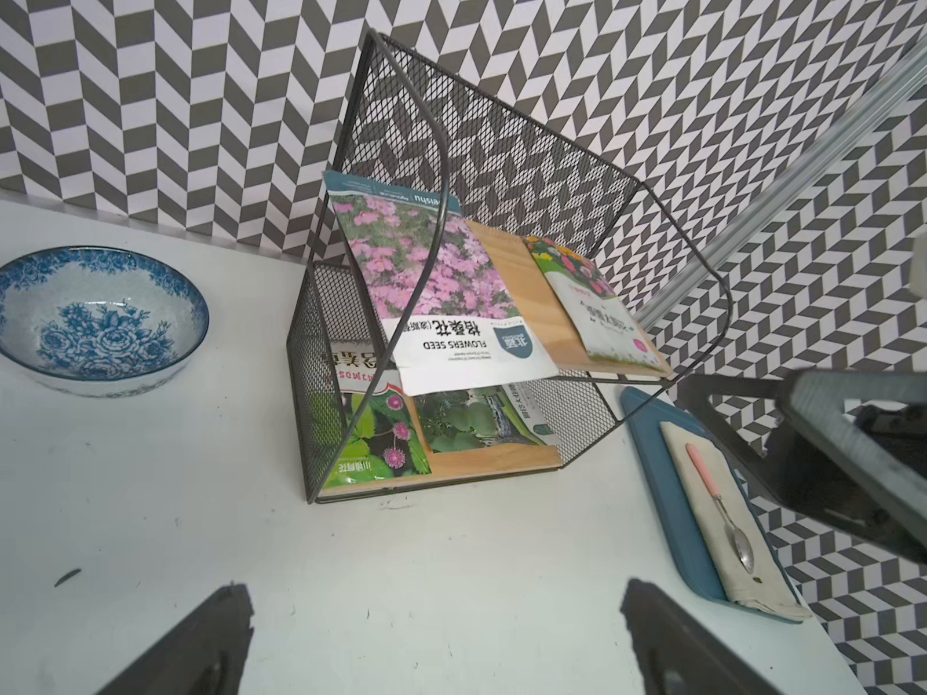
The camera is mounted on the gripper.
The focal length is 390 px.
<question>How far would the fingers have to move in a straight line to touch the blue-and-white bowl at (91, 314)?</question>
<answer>It's 32.5 centimetres.</answer>
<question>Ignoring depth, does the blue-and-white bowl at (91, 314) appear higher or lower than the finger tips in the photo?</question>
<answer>The blue-and-white bowl at (91, 314) is higher in the photo.</answer>
